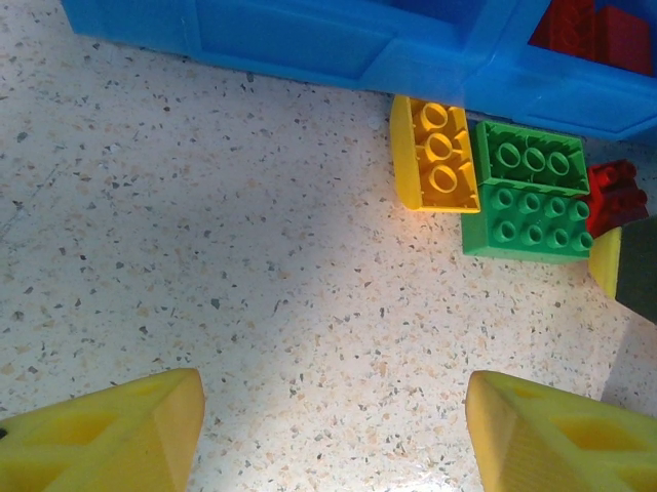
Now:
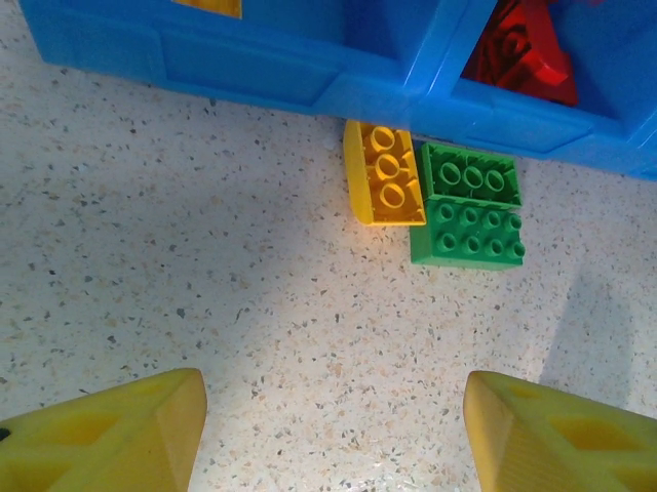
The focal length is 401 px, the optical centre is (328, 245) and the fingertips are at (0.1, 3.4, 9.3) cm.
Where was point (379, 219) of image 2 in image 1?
[428, 205]
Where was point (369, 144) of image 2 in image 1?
[419, 121]
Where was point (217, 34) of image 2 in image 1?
out of view
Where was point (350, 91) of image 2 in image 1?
[402, 61]
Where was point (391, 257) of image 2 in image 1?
[441, 247]
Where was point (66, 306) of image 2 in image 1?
[97, 294]
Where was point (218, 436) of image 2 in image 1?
[254, 436]
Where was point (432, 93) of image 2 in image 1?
[494, 62]
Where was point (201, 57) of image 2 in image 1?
[239, 24]
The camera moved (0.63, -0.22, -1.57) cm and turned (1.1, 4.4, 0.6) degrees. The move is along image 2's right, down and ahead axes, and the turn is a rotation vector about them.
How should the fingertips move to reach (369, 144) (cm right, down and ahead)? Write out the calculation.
Match in image 1: (419, 121)
Lens distortion: small
Without the rotation = (419, 121) rotated by (-1.1, -4.4, -0.6) degrees = (385, 130)
Parallax in x = 385 - 369 = 16 px
Pixels from centre = 385 - 328 = 57 px
Depth = (focal length * move right - pixels from centre * move ahead) / parallax = (401 * 0.63 - 57 * (-1.57)) / 16 = (252.63 - (-89.49)) / 16 = 342.12 / 16 = 21.4 cm
Right of the camera = (x - centre x) * depth / focal length = (369 - 328) * 21.4 / 401 = 2.2 cm
Down from the camera = (y - centre y) * depth / focal length = (144 - 245) * 21.4 / 401 = -5.4 cm
Offset = (right, down, depth) - fingertips = (2.2, -5.4, 21.4) - (0.1, 3.4, 9.3) = (2.1, -8.8, 12.1) cm
Between the fingers? no
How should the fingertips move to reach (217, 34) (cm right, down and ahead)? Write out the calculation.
Match in image 1: out of view, so can't triangulate
Depth by eye: about 14.6 cm
Right of the camera = (x - centre x) * depth / focal length = (217 - 328) * 14.6 / 401 = -4.0 cm
Down from the camera = (y - centre y) * depth / focal length = (34 - 245) * 14.6 / 401 = -7.7 cm
Offset = (right, down, depth) - fingertips = (-4.0, -7.7, 14.6) - (0.1, 3.4, 9.3) = (-4.1, -11.1, 5.3) cm
Between the fingers? no
